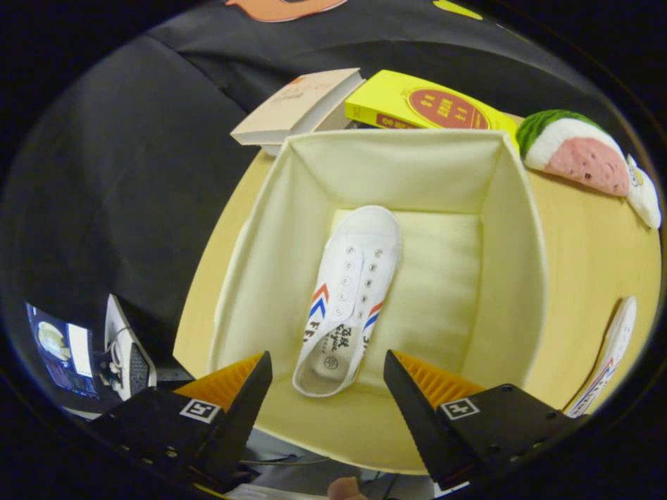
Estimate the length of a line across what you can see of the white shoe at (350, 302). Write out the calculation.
Real size ≈ 8.0 cm
Endpoints: (314, 291), (379, 312)
Size in pixels = √((379 - 314)² + (312 - 291)²) = 68 px
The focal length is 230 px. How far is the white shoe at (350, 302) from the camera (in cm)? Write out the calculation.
Depth = focal length × real size / size in pixels = 230 × 8.0 / 68 = 27.1 cm
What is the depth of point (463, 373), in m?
0.193
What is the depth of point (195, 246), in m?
0.735
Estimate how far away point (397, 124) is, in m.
0.257
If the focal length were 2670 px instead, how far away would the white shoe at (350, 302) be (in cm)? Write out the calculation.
Depth = focal length × real size / size in pixels = 2670 × 8.0 / 68 = 314.1 cm
